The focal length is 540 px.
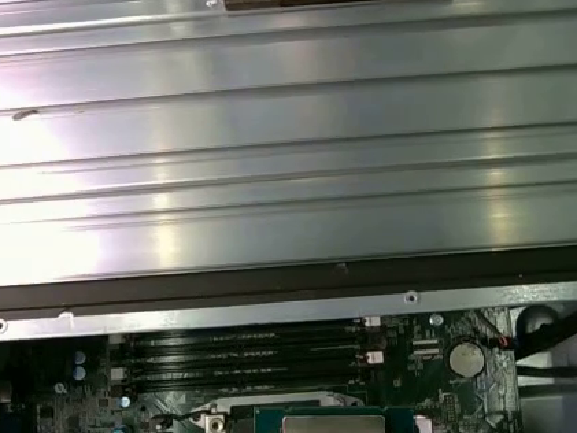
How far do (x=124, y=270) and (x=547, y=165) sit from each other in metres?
0.292

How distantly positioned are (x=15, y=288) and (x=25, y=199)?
21.7 cm

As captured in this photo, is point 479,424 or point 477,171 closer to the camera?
point 479,424

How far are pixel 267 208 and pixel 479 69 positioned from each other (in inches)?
6.75

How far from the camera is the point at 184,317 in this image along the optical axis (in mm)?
178

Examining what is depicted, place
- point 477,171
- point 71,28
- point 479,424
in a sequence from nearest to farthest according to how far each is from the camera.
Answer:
point 479,424, point 477,171, point 71,28

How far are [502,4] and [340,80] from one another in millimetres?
123

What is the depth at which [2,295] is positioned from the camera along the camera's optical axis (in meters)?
0.180

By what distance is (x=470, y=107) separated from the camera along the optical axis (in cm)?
36.6

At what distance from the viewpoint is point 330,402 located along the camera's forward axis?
1.023 feet

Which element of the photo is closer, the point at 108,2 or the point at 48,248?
the point at 48,248

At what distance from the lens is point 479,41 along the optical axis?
0.372 metres

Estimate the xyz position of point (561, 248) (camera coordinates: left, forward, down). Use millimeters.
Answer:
(-90, 176, 11)

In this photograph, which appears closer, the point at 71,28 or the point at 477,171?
the point at 477,171

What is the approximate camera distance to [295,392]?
1.030 ft

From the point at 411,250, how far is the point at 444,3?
172 millimetres

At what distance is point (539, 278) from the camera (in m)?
0.175

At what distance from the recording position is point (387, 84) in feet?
1.221

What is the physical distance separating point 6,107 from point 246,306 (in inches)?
11.76

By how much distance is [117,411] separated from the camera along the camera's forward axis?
0.318m

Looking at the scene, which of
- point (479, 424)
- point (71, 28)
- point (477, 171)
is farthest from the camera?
point (71, 28)

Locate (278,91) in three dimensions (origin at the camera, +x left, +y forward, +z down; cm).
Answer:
(0.7, 37.6, -8.6)

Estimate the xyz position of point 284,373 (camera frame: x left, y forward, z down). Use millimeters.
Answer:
(2, 316, 93)
